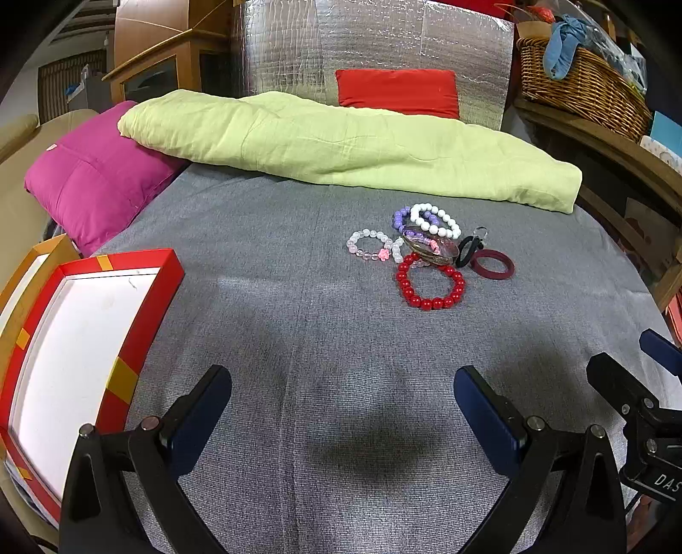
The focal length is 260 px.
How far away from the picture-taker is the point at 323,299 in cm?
21.0

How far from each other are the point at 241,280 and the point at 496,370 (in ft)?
0.73

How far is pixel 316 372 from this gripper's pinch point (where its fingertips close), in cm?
4.0

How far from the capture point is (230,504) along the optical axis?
10.0 centimetres

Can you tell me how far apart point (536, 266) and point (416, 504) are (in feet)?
0.91

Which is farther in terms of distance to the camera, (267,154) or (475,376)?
(267,154)

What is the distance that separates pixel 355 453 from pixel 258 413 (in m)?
0.06

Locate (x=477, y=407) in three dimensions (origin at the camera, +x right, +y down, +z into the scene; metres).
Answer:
(0.052, 0.044, 0.083)

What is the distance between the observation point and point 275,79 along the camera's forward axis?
69.6 centimetres

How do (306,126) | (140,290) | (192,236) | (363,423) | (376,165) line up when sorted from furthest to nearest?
(376,165)
(306,126)
(192,236)
(140,290)
(363,423)

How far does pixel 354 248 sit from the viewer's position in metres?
0.25

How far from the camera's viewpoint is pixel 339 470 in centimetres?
11.9

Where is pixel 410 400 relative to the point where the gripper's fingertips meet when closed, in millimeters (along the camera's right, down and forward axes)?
(44, 32, 17)

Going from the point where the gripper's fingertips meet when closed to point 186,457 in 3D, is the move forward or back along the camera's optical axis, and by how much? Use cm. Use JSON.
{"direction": "back", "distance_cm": 7.1}

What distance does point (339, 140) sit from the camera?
332 mm

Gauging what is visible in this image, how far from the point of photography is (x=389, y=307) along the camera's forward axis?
204mm

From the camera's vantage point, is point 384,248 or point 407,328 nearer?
point 407,328

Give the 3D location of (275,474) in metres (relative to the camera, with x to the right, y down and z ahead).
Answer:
(-0.036, 0.100, 0.116)

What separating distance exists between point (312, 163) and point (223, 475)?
37.6cm

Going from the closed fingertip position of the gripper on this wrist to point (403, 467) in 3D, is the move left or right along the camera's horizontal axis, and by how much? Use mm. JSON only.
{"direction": "right", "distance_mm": 35}

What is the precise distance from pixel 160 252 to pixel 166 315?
62 millimetres

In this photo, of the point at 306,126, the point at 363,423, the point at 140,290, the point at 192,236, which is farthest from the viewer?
the point at 306,126

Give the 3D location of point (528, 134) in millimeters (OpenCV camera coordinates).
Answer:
(767, -646, 710)

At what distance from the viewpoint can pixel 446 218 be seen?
11.33 inches

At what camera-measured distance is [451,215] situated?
312mm

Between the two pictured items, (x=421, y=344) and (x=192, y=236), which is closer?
(x=421, y=344)

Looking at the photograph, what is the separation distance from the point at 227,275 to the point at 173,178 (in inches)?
13.06
